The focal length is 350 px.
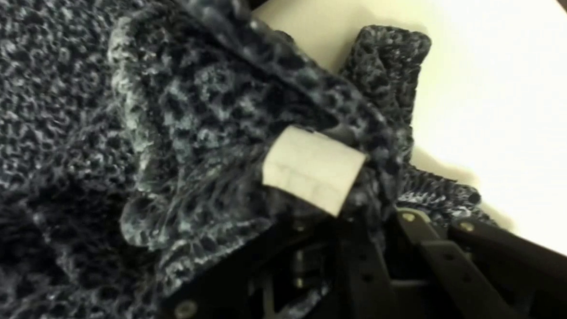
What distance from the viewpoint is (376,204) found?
0.444 feet

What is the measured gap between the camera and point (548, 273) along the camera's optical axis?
96 mm

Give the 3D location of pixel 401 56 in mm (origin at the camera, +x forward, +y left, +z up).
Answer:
(286, -96, 84)

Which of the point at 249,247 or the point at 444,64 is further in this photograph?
the point at 444,64

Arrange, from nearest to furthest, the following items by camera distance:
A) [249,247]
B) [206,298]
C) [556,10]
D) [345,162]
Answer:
[206,298] → [249,247] → [345,162] → [556,10]

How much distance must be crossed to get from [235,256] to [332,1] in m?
0.259

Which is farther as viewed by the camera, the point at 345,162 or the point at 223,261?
the point at 345,162

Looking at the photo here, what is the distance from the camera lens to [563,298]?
9.3 centimetres

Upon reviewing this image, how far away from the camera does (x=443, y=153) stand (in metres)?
0.320

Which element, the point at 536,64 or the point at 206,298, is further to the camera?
the point at 536,64

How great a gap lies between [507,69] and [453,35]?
0.055 m

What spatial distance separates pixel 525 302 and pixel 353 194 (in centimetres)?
6.1

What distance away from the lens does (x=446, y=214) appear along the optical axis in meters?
0.304

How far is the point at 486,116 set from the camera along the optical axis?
12.13 inches

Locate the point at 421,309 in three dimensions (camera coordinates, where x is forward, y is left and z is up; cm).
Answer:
(8.6, -3.4, -3.7)

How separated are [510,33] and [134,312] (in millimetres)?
364

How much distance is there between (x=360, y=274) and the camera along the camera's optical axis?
0.297 feet

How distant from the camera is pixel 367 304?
3.07 inches

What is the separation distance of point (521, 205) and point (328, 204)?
283mm

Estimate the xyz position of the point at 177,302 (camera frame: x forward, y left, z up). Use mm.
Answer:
(88, 26, -35)

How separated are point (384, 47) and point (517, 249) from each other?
0.216 metres

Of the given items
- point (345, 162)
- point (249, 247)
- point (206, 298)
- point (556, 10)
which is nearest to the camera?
point (206, 298)

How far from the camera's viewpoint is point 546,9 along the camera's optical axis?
0.283 m
